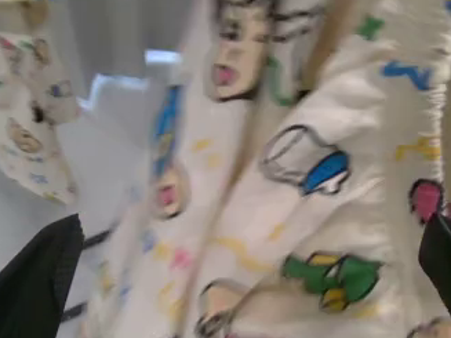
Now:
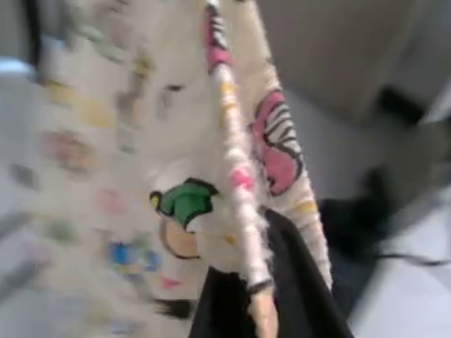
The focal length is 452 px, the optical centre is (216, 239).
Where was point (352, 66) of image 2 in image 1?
out of view
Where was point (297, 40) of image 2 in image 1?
out of view
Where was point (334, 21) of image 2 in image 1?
out of view
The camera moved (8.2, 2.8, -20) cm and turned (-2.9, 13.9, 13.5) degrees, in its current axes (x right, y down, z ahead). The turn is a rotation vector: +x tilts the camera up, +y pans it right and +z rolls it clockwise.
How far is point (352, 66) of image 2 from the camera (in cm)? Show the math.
Same point in image 1: out of view, so can't triangulate
Depth ≈ 150.3 cm
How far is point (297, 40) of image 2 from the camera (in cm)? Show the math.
Same point in image 1: out of view, so can't triangulate
Depth ≈ 155.4 cm
